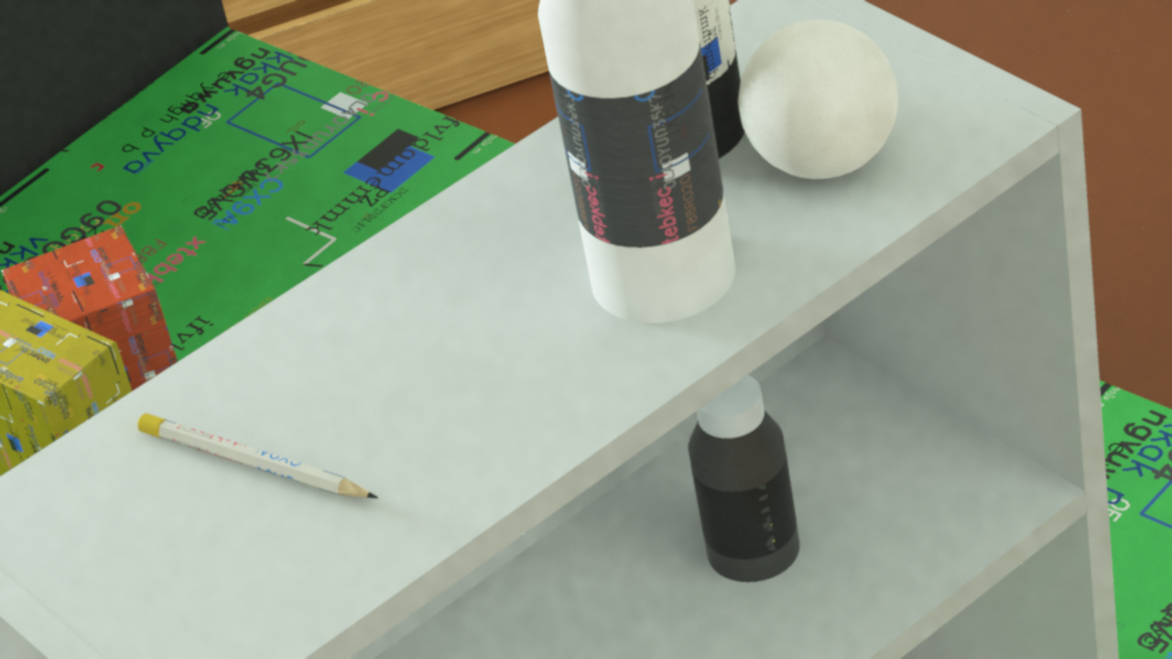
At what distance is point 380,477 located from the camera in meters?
1.29

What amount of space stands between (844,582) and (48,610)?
1.344ft

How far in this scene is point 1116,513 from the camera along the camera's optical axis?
1.85m

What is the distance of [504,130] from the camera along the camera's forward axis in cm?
334.1

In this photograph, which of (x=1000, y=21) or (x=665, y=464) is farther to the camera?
(x=1000, y=21)

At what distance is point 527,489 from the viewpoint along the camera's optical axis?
4.189ft

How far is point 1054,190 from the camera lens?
1426mm

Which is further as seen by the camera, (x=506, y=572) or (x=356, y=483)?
(x=506, y=572)

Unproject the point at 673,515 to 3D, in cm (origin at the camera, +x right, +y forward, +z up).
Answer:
(4.2, 156.6, -8.9)

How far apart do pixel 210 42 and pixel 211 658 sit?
116.1 cm

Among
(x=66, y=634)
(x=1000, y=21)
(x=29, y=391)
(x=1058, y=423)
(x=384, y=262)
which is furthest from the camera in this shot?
(x=1000, y=21)

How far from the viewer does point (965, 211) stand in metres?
1.38

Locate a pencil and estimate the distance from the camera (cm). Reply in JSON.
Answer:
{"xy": [250, 457], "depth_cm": 130.5}

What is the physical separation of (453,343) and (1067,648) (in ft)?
1.41

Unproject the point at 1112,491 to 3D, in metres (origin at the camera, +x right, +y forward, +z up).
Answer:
(0.297, 1.860, -0.092)

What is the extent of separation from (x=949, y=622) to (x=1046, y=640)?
0.08 m

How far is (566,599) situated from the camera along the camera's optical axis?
1.53m

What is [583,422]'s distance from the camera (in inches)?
51.24
